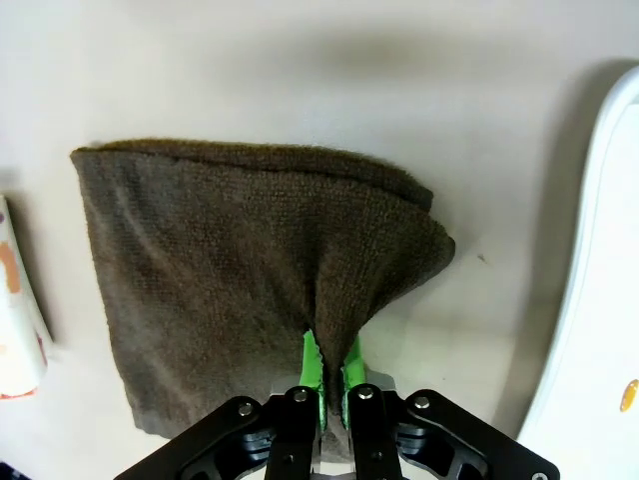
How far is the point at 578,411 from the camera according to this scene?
156 mm

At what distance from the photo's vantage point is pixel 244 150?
5.10 inches

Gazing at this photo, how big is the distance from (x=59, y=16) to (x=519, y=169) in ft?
0.719

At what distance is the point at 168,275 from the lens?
0.478 ft

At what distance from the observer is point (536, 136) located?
4.54 inches

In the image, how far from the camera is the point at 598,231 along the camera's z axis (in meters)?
0.121

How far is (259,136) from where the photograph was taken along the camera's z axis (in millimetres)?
131

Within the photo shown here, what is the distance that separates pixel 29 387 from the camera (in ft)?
0.515

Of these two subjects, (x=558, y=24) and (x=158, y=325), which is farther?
(x=158, y=325)

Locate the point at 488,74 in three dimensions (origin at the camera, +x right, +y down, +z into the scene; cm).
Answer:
(6.0, -6.2, 11.1)

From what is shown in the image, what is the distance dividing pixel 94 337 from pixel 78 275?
0.042 meters

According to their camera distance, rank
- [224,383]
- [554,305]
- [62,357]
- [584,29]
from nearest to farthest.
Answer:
[584,29] → [554,305] → [224,383] → [62,357]

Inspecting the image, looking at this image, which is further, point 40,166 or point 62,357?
point 62,357

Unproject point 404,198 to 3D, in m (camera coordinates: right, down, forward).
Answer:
(0.030, -0.017, 0.127)

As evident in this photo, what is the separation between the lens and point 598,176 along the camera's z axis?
110mm

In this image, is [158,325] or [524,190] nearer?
[524,190]

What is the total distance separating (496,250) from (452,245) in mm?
20

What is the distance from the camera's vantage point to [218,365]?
0.157 metres

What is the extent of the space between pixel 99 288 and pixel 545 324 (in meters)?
0.216

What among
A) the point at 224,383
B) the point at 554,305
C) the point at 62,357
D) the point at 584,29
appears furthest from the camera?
the point at 62,357

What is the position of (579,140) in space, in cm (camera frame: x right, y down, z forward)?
(10.1, -4.2, 11.2)

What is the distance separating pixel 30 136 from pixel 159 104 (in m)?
0.090

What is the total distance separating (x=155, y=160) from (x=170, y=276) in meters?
0.049
